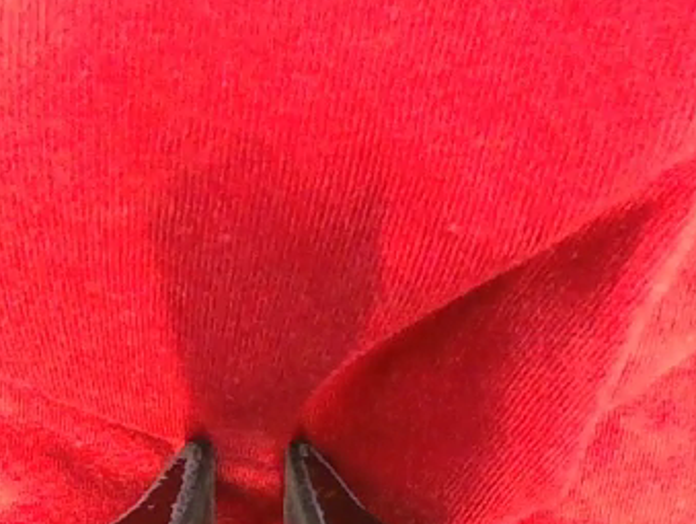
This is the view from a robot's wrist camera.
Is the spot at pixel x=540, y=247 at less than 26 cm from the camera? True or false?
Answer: True
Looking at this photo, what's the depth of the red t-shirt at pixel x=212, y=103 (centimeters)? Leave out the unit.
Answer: 11.5
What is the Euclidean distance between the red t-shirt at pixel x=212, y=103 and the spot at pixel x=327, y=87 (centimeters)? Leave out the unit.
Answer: 1.6
